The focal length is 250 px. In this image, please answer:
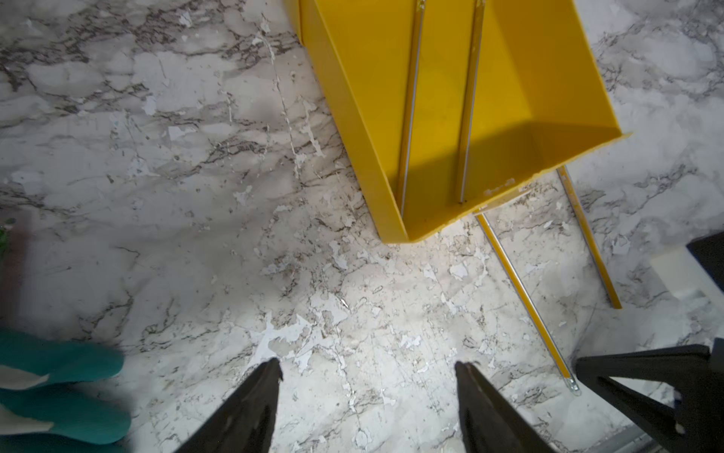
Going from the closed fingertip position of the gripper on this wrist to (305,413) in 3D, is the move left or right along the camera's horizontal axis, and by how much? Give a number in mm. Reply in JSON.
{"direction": "left", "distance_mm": 43}

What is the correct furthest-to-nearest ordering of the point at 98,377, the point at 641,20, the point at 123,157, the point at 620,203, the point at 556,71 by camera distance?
the point at 641,20
the point at 620,203
the point at 556,71
the point at 123,157
the point at 98,377

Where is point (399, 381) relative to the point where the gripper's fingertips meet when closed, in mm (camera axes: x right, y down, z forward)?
(27, 59, 103)

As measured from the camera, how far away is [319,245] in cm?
19.4

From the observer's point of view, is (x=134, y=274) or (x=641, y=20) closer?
(x=134, y=274)

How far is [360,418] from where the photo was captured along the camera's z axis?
0.623ft

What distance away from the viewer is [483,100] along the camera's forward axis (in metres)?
0.231

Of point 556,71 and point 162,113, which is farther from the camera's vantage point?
point 556,71

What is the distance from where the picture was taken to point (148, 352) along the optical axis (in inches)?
6.51

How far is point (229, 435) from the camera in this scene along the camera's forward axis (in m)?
0.064

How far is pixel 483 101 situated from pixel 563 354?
0.228 metres

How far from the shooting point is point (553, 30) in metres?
0.199

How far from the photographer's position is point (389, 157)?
20.8 cm

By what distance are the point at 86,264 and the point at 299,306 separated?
136mm

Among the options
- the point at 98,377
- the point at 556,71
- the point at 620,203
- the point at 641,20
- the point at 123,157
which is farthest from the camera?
the point at 641,20

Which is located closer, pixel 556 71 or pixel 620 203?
pixel 556 71

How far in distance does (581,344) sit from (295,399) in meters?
0.259

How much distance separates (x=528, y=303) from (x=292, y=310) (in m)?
0.204

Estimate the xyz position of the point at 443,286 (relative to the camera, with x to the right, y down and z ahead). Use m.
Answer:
(0.065, 0.043, 0.213)

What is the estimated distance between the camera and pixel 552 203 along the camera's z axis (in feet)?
0.796

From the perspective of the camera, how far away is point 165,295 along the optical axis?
17.0cm

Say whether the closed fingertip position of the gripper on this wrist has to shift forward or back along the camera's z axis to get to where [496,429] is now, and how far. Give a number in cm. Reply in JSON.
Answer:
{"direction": "back", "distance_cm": 3.3}

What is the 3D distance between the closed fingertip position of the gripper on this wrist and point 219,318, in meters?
0.129

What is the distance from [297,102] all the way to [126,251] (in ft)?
0.500

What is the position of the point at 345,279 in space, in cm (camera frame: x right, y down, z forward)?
(-1.5, 3.5, 19.6)

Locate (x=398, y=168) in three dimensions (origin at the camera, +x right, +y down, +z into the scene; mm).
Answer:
(27, -48, 209)

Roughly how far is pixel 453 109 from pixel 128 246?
264mm
